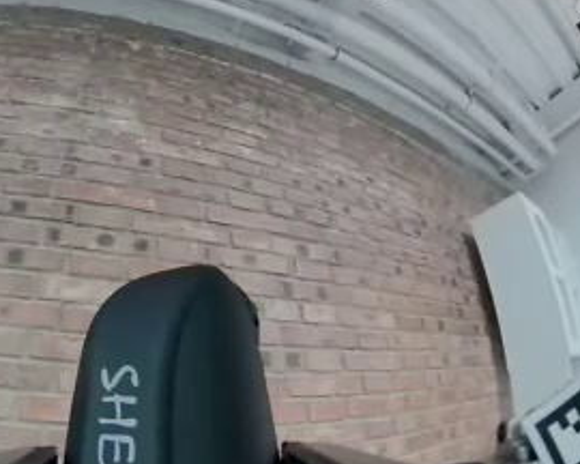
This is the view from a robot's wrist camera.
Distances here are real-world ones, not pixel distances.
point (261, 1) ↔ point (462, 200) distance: 1.31 m
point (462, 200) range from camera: 1.72 m
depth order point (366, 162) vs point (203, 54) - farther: Point (366, 162)
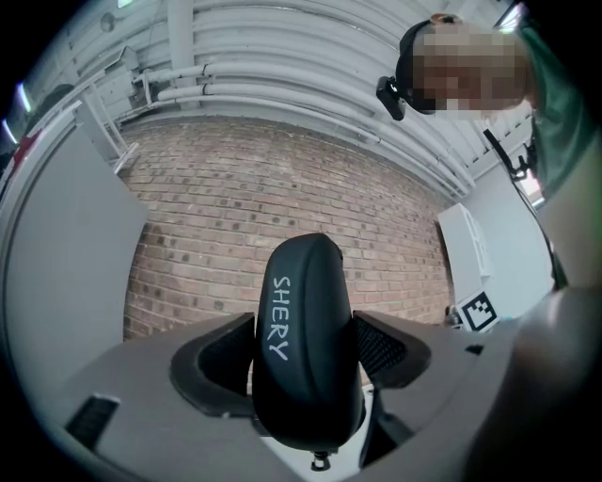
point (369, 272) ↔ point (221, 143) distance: 1.24 m
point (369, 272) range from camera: 0.72 m
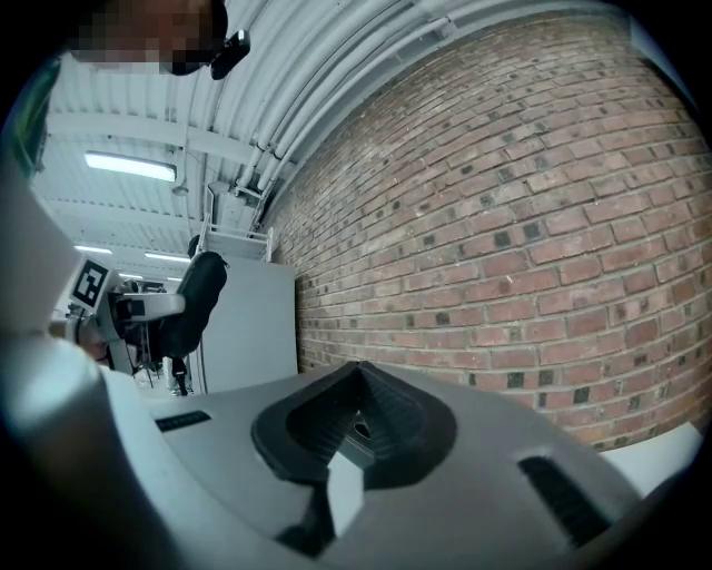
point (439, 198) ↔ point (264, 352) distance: 1.02 m
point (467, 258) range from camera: 0.40 m
